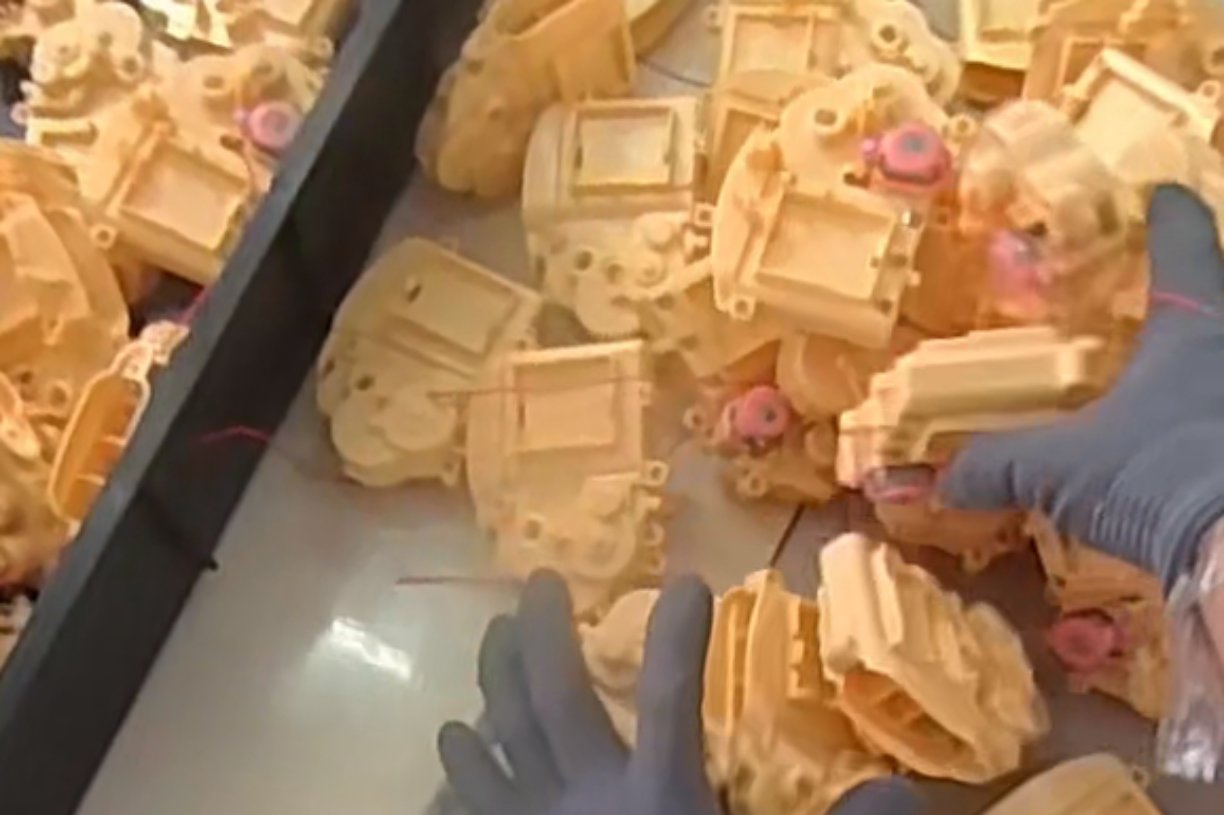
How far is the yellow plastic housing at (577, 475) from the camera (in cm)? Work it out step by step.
Endpoints: (577, 345), (579, 611)
True span ≈ 9.9 cm
Span in pixels = √((579 − 577)² + (611 − 345)²) = 266 px
Focal length ≈ 1440 px
Depth = focal length × true span ÷ span in pixels = 1440 × 9.9 ÷ 266 = 53.6 cm
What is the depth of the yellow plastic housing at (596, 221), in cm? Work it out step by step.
Endpoints: (612, 99), (612, 340)
True span ≈ 9.3 cm
Span in pixels = 340 − 99 = 241 px
Depth = focal length × true span ÷ span in pixels = 1440 × 9.3 ÷ 241 = 55.6 cm
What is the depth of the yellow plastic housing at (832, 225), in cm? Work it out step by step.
Endpoints: (878, 64), (782, 328)
True span ≈ 9.3 cm
Span in pixels = √((878 − 782)² + (328 − 64)²) = 281 px
Depth = focal length × true span ÷ span in pixels = 1440 × 9.3 ÷ 281 = 47.7 cm
